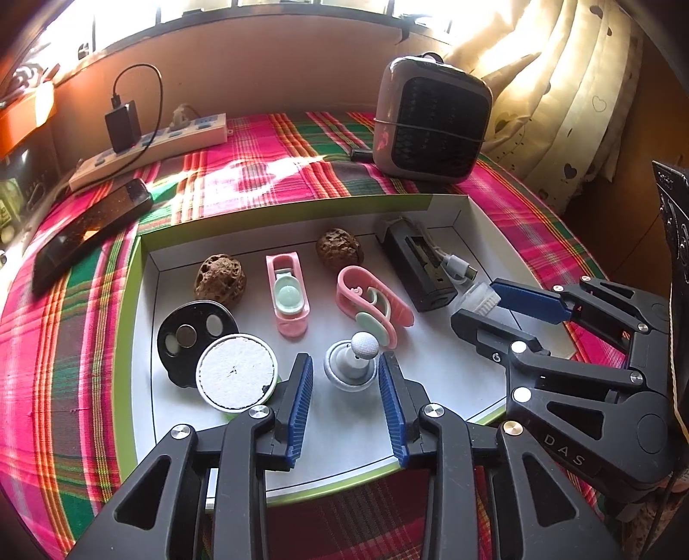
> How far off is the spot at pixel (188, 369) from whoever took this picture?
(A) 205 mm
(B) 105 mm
(B) 105 mm
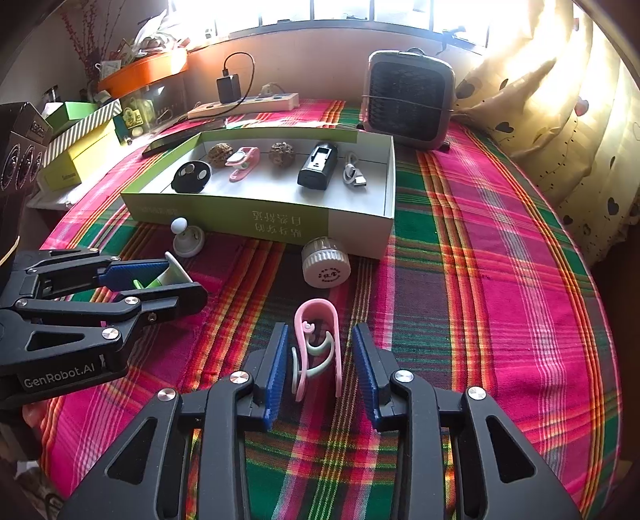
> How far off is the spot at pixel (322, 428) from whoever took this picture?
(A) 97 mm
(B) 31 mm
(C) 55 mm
(A) 97 mm
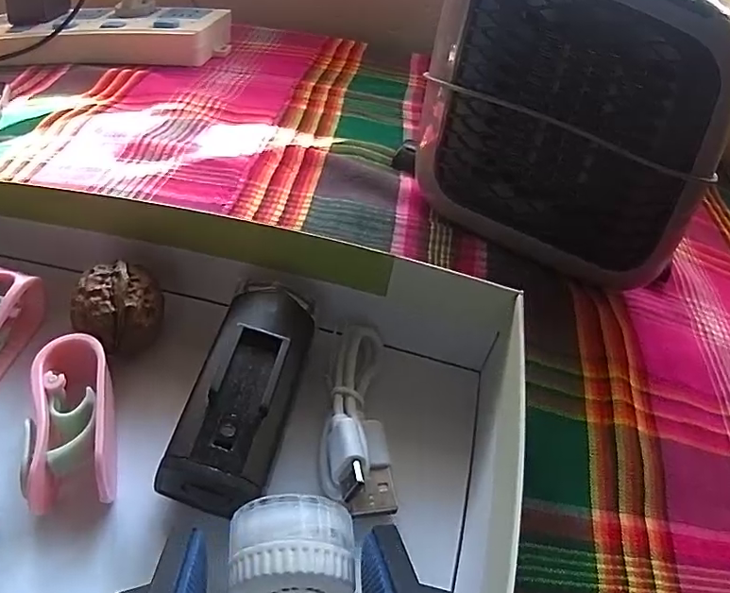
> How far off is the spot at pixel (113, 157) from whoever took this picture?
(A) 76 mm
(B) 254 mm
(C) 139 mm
(B) 254 mm
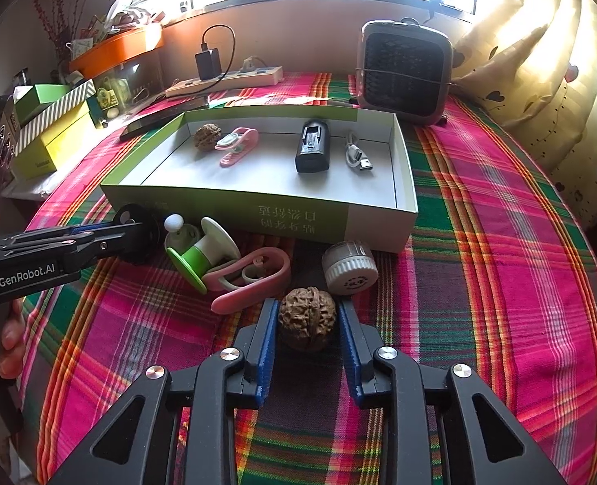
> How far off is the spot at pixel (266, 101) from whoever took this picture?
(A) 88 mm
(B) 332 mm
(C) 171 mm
(B) 332 mm
